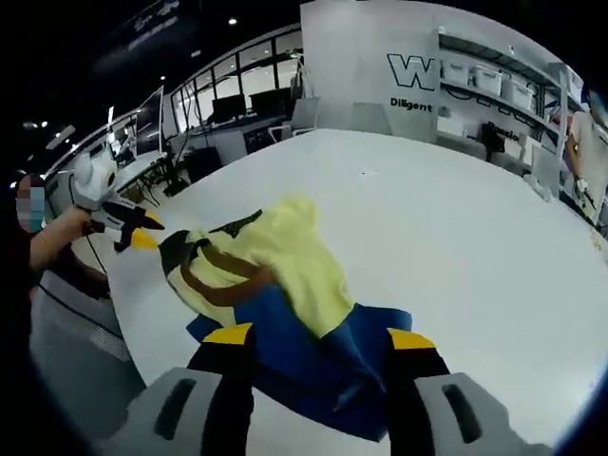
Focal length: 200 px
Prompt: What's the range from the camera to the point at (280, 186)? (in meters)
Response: Approx. 0.460 m.

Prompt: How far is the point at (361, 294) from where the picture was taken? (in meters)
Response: Approx. 0.224 m.

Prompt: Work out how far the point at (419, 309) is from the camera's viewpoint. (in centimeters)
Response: Approx. 19.7 cm.

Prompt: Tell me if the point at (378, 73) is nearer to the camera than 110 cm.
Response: No.

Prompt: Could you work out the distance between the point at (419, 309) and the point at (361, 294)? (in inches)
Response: Approx. 2.8 in.

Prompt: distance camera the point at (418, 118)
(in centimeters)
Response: Approx. 190.5 cm.

